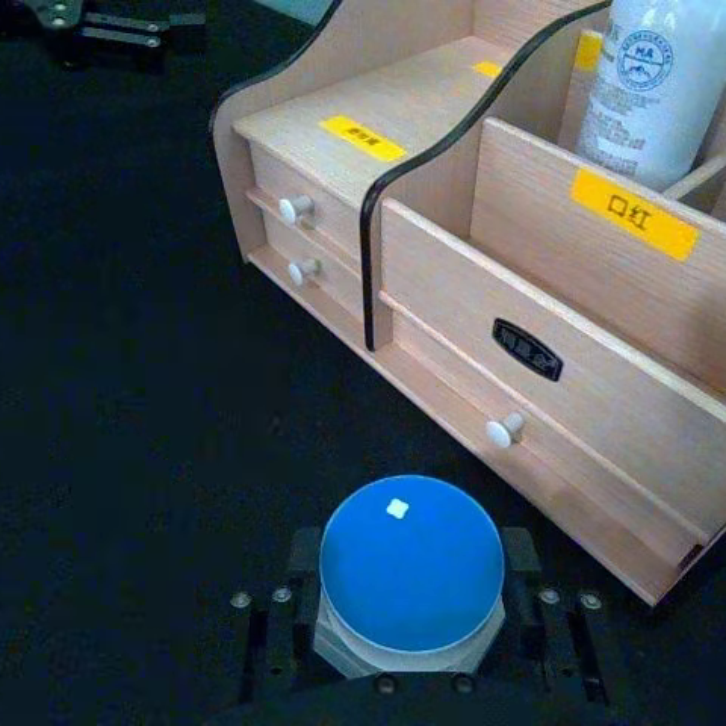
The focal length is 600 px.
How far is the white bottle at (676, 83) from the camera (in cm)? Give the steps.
Actual span ≈ 4.3 cm
Edge pixels: (602, 54), (719, 100)
Span in the image = √((719 − 602)² + (100 − 54)²) = 126 px
Distance = focal length × actual span ÷ span in the image = 600 × 4.3 ÷ 126 = 20.5 cm
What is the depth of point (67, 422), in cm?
27.3
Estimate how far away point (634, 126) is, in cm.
20.8
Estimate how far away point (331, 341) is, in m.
0.305
